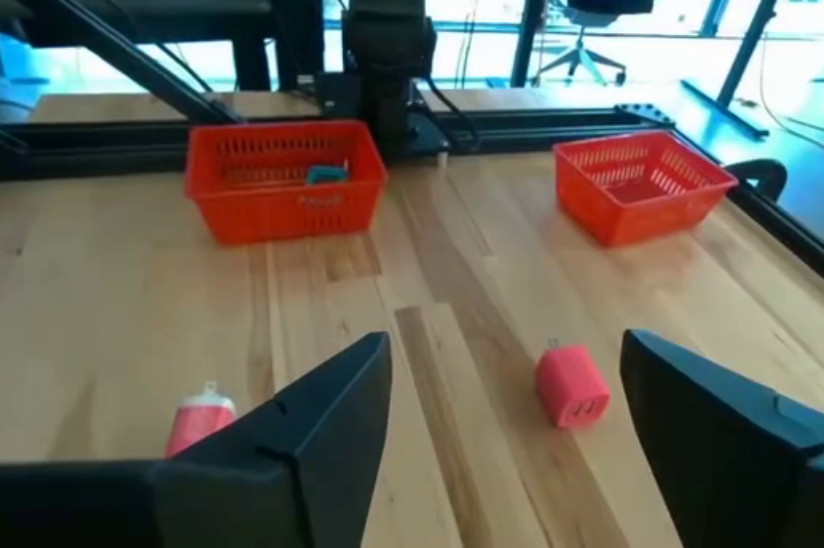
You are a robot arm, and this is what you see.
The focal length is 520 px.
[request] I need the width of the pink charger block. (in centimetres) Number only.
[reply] 4.1
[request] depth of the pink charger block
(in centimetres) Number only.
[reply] 31.7
